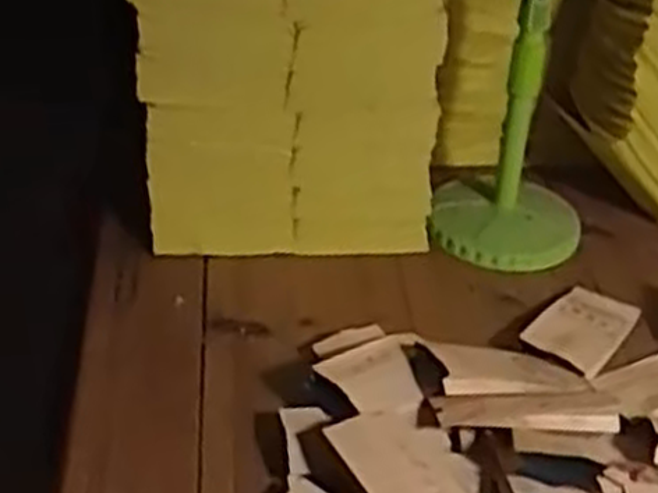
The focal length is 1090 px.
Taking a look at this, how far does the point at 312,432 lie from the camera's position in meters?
0.661

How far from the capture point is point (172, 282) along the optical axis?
0.817 meters

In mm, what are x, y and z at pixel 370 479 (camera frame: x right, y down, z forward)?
(23, 130, 609)

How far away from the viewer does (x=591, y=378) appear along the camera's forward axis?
0.746 metres

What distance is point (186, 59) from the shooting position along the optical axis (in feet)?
2.520

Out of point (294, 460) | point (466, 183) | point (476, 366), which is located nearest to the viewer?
point (294, 460)

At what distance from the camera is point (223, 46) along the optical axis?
30.20 inches

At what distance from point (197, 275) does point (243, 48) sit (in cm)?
17.7

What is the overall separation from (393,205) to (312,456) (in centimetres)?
28.3

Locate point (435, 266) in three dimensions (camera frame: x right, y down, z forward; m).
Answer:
(0.086, 0.016, 0.885)

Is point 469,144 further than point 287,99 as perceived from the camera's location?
Yes

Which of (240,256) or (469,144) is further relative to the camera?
(469,144)

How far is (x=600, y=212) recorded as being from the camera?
0.951 meters

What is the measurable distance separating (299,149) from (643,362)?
0.975 feet

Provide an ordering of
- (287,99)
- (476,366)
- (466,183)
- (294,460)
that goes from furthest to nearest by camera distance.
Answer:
(466,183), (287,99), (476,366), (294,460)

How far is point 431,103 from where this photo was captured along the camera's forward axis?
838mm

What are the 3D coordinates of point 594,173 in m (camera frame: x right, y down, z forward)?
(0.237, -0.066, 0.982)

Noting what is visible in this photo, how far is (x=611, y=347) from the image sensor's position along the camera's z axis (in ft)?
2.558

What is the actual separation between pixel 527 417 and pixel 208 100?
32.1cm

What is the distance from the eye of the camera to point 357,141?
84.3 cm

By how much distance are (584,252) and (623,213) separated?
0.233ft

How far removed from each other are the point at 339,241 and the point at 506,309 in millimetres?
146

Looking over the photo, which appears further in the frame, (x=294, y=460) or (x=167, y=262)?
(x=167, y=262)
